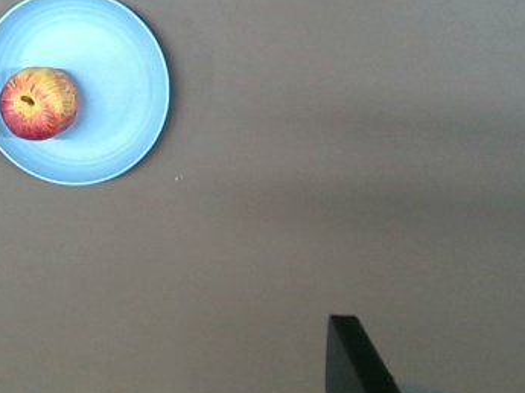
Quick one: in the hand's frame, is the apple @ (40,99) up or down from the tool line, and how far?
up by 51 millimeters
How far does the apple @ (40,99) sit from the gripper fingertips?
around 428 millimeters
